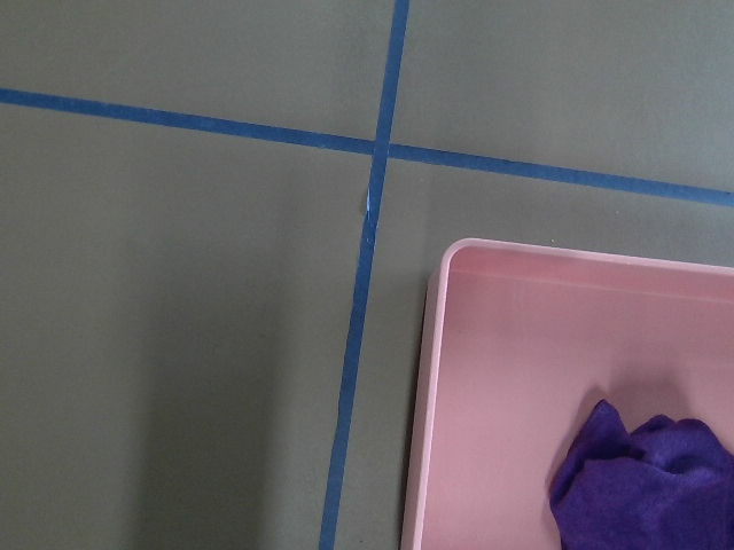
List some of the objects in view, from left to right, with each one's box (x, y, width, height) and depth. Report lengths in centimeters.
pink plastic bin: [401, 239, 333, 311]; 36.0 cm
purple cloth: [550, 401, 184, 149]; 31.3 cm

